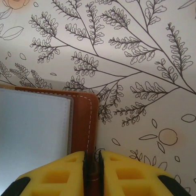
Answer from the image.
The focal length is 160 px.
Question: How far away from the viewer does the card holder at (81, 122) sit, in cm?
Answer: 9.2

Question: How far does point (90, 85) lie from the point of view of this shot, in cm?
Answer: 9.6

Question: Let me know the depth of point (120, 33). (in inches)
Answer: 3.5

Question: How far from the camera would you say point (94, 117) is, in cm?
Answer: 9.2

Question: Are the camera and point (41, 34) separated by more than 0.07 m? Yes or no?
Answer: yes

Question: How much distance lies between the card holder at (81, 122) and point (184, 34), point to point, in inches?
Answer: 2.8

